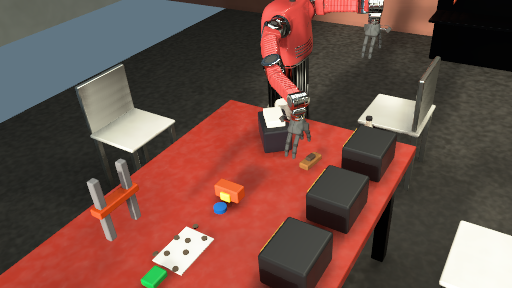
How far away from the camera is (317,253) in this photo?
145.4 centimetres

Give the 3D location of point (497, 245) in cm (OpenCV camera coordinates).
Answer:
(106.9, 44.9, 197.0)

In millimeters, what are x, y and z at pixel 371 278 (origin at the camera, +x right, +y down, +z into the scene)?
(629, 732, 2424)

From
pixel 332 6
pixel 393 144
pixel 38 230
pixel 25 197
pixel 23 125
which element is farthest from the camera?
pixel 23 125

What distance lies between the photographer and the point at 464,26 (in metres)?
4.04

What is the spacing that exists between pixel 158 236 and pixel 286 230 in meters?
0.54

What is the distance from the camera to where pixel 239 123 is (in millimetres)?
2430

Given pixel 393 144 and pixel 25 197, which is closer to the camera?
pixel 393 144

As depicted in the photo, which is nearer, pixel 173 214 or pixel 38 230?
pixel 173 214

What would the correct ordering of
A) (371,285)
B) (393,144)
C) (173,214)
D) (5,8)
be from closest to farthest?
1. (173,214)
2. (393,144)
3. (371,285)
4. (5,8)

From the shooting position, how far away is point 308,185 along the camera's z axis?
6.425ft

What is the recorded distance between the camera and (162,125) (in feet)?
9.88

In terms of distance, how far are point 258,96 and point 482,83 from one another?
6.907 ft

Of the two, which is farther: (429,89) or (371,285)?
(429,89)

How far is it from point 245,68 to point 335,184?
3236mm

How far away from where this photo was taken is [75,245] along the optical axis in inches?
68.74

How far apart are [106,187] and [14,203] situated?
0.64 metres

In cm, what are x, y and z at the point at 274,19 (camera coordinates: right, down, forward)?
(10.0, -67.0, 239.6)

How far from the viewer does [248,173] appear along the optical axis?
2057 mm

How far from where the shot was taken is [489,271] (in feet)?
6.10

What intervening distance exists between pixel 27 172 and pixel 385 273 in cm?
272.4

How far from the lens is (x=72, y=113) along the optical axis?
4.20m

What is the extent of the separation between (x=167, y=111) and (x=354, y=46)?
2331 millimetres
